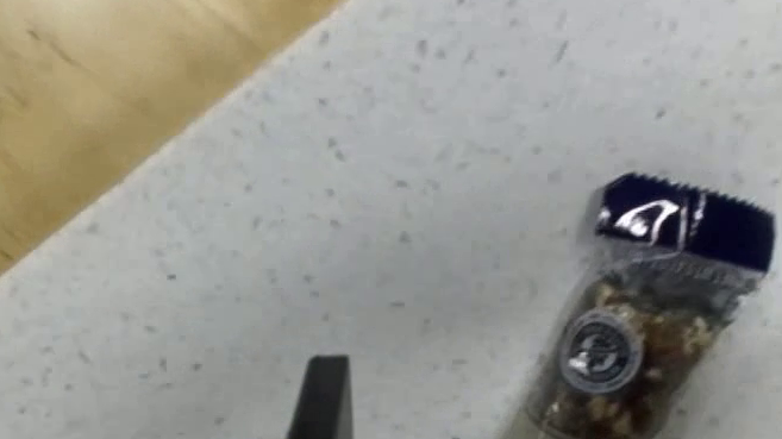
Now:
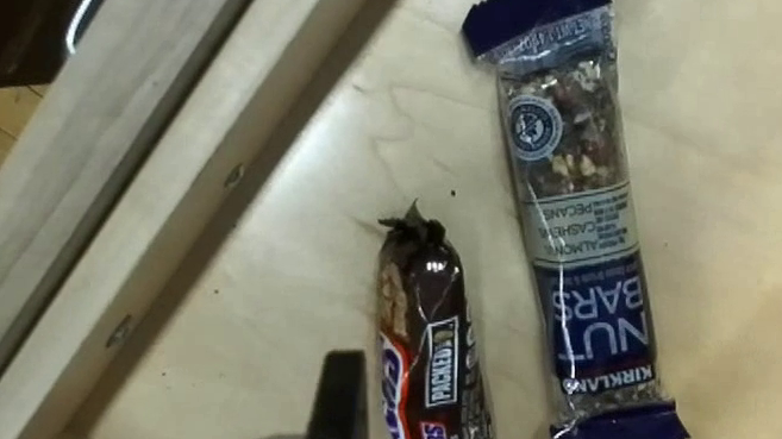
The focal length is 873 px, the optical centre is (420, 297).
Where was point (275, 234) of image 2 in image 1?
out of view
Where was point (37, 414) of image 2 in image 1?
out of view
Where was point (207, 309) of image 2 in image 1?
out of view
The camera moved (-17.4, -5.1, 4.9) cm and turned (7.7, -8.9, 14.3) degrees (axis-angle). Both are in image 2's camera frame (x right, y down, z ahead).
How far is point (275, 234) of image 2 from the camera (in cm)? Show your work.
Same point in image 1: out of view, so can't triangulate
Depth ≈ 30.4 cm
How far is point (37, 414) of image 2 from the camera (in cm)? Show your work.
Same point in image 1: out of view, so can't triangulate
Depth ≈ 23.2 cm
